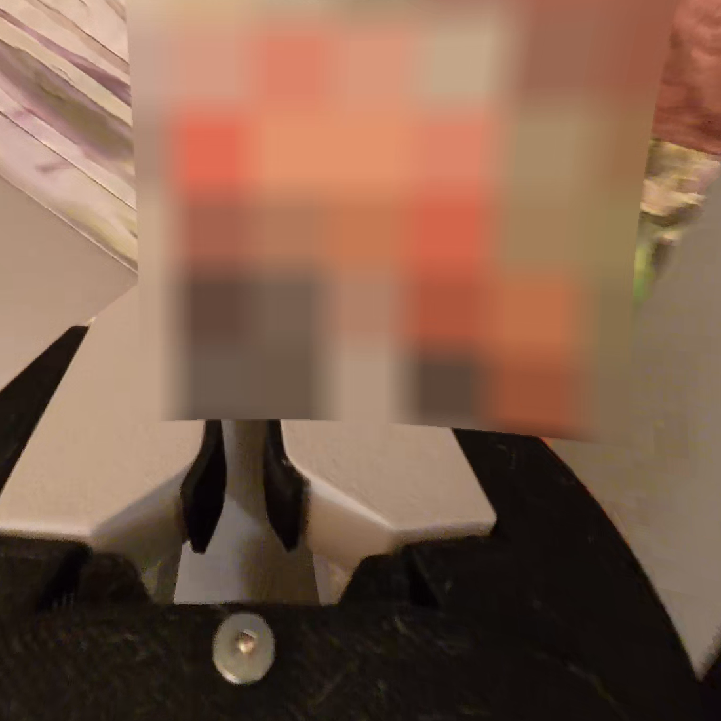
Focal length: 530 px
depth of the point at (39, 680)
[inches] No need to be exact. 2in.
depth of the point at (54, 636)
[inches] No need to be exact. 2in.
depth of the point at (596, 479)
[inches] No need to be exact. 7in.
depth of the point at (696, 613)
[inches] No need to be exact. 7in.
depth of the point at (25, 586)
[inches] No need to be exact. 2in.
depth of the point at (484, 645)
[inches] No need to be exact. 2in.
